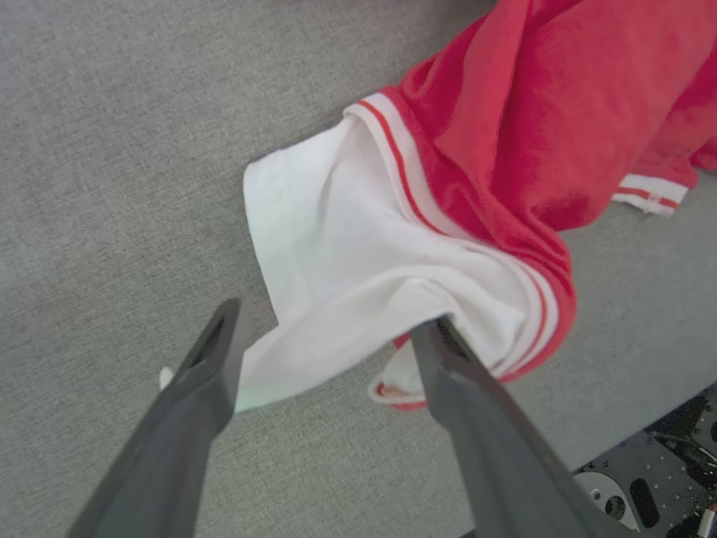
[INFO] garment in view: yes
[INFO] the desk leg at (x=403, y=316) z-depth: not in the image
